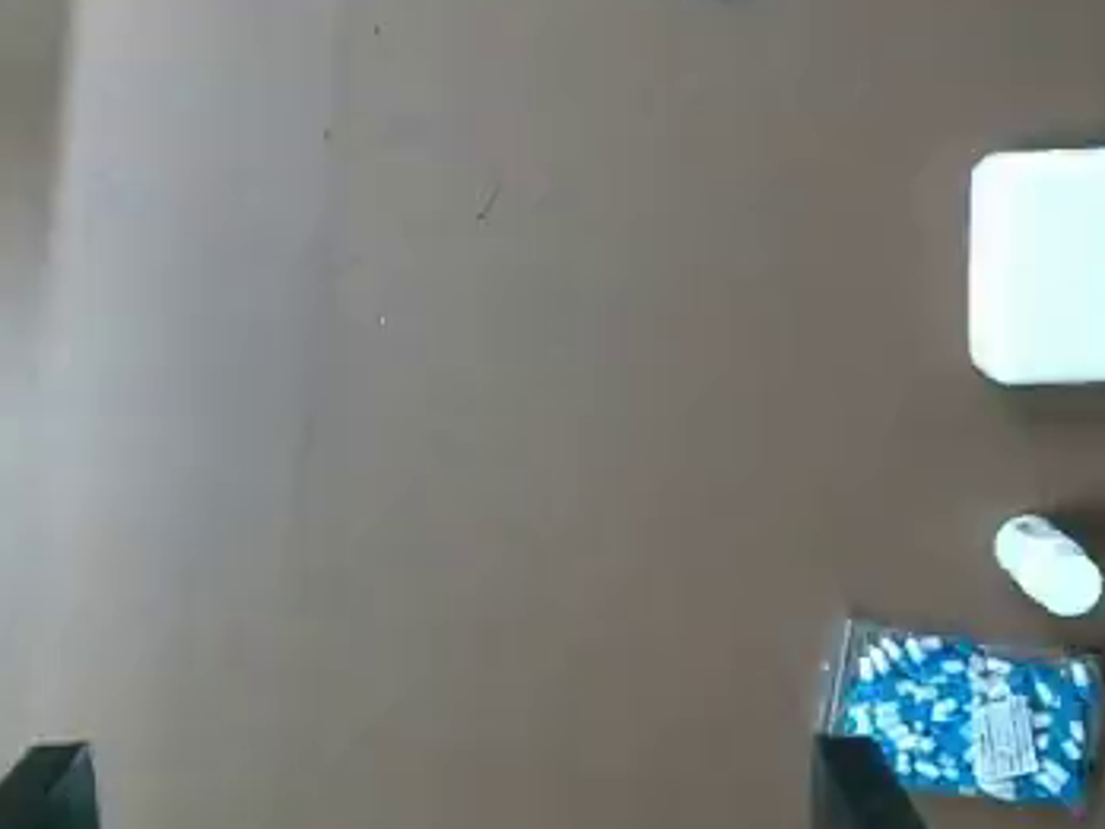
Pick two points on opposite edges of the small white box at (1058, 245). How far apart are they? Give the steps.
Physical size ≈ 10.7 cm
Edges: (1058, 150), (1058, 382)
Size in pixels = 382 − 150 = 232 px
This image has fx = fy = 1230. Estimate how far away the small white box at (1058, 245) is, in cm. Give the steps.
Depth = focal length × physical size / size in pixels = 1230 × 10.7 / 232 = 56.7 cm
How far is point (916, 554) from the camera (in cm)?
61.9
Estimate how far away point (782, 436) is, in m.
0.613
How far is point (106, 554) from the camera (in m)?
0.633
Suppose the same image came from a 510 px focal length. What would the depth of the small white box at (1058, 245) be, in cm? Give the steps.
Depth = focal length × physical size / size in pixels = 510 × 10.7 / 232 = 23.5 cm
